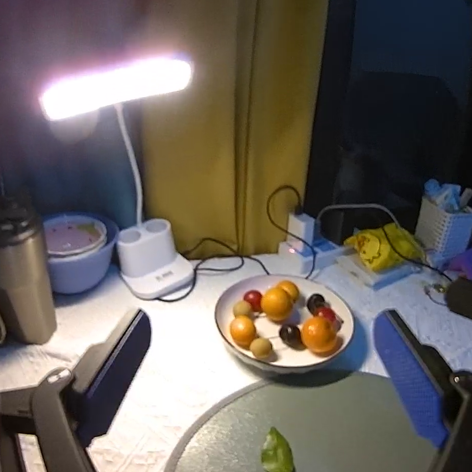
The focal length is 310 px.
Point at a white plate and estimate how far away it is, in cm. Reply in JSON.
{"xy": [294, 365], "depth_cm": 33.8}
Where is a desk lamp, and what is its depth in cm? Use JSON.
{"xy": [153, 268], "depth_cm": 46.2}
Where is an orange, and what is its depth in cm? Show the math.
Position in the image: (317, 330)
Endpoints: (301, 335), (336, 335)
Apparent span = 336 − 301 = 35 px
Real span ≈ 4.1 cm
Depth = focal length × real span ÷ apparent span = 310 × 4.1 ÷ 35 = 36.3 cm
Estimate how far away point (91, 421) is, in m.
0.062
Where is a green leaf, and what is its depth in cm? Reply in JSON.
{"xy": [277, 457], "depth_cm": 22.8}
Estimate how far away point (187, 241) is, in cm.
52.9
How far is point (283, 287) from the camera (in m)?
0.434
